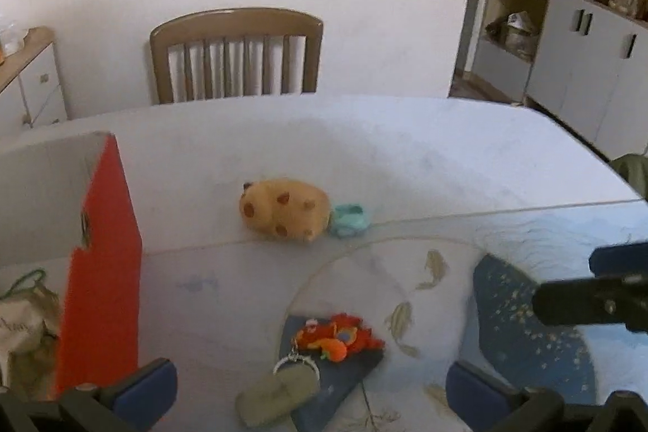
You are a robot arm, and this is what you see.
what length is the tan spotted plush toy at (281, 210)
Best guess, 0.074 meters.
Verify: width of the tan spotted plush toy at (281, 210) > 0.11 meters?
No
What would the grey-green tag at (304, 370) measure tip to tip?
Somewhere around 0.052 meters.
Which sits further from the lens, the tan spotted plush toy at (281, 210) or the white table at (435, 153)?
The white table is more distant.
